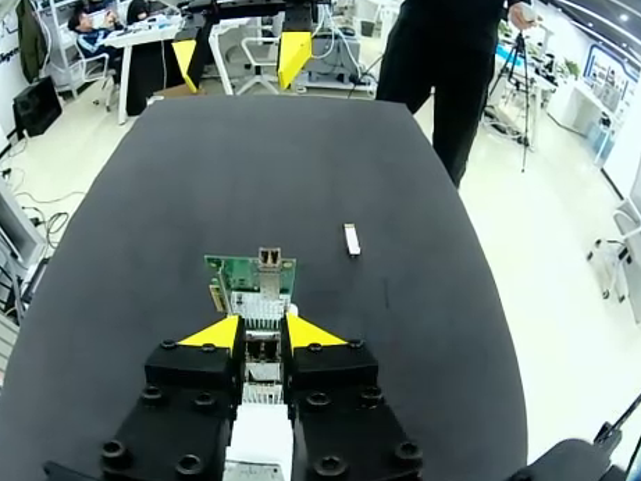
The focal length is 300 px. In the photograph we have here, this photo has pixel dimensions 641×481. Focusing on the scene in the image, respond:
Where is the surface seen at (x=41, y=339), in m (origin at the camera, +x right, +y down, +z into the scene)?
(-0.357, 0.149, 0.239)

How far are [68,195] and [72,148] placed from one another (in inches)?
26.66

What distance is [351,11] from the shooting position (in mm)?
4320

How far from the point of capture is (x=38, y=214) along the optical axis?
4.035ft

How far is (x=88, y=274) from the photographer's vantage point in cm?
31.6

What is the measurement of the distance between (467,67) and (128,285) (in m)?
1.157

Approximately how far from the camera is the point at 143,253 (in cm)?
35.2

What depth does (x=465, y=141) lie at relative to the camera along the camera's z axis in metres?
1.072

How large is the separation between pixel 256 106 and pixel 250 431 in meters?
0.626

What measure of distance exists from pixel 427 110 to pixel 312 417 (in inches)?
107.66

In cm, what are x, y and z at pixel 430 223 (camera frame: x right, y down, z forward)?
(17.2, -2.4, 43.7)

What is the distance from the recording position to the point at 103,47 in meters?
1.606

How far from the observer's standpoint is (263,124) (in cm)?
56.5

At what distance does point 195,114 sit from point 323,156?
12.68 inches

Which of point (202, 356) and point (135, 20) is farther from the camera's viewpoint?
point (135, 20)

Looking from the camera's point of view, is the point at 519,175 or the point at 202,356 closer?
the point at 202,356

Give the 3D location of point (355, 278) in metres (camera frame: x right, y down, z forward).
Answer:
(0.044, 0.048, 0.367)

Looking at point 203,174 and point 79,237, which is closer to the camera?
point 79,237

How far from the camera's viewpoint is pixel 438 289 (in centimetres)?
36.6

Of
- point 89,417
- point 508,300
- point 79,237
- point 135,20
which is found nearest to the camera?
point 89,417

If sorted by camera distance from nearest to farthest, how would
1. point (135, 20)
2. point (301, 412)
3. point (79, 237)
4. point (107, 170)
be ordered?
point (301, 412) < point (79, 237) < point (107, 170) < point (135, 20)

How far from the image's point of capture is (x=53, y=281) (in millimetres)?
294

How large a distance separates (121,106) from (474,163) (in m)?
2.845
